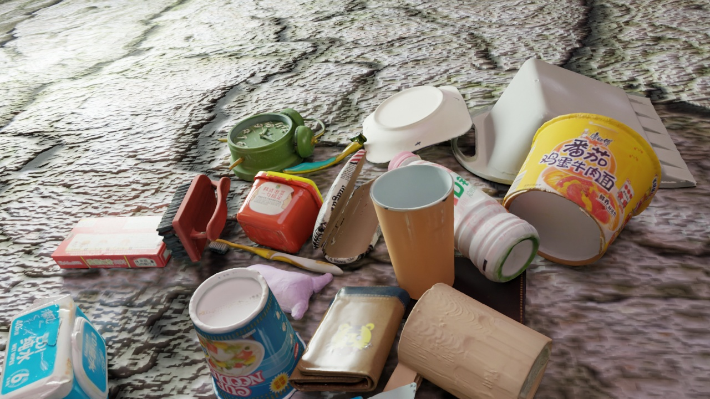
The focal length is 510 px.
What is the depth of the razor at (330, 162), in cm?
74.9
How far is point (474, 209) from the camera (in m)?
0.524
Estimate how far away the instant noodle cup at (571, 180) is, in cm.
53.9
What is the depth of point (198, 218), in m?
0.632
